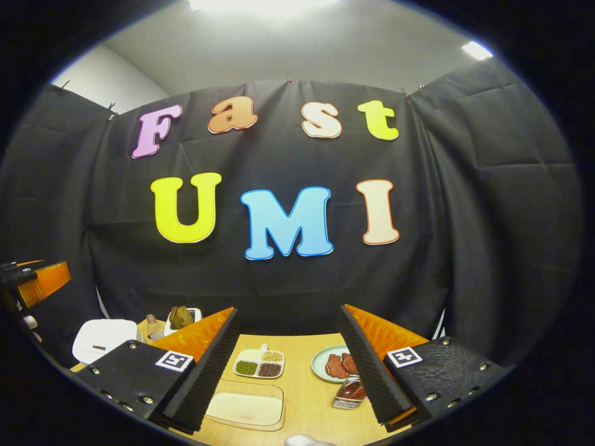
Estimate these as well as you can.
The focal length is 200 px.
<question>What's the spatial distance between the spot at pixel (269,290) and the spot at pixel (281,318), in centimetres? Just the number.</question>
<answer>15.4</answer>
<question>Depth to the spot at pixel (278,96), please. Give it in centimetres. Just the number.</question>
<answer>81.0</answer>
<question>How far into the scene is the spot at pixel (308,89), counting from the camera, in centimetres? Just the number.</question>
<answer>83.6</answer>
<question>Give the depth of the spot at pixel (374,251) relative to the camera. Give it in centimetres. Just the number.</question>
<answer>79.0</answer>
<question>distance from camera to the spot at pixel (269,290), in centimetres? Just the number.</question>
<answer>74.3</answer>
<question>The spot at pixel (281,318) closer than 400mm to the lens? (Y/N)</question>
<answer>N.</answer>
